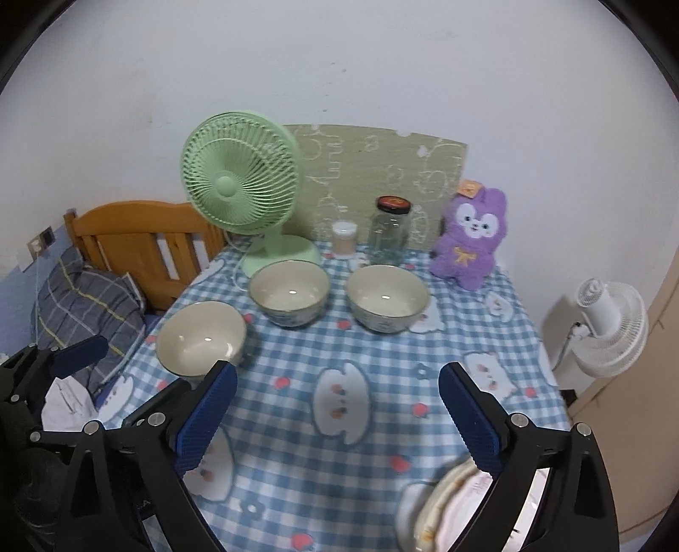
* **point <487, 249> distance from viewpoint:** 456 millimetres.
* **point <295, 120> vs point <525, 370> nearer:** Point <525, 370>.
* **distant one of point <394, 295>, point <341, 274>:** Point <341, 274>.
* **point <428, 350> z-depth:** 382 millimetres.
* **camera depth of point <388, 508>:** 203 millimetres.
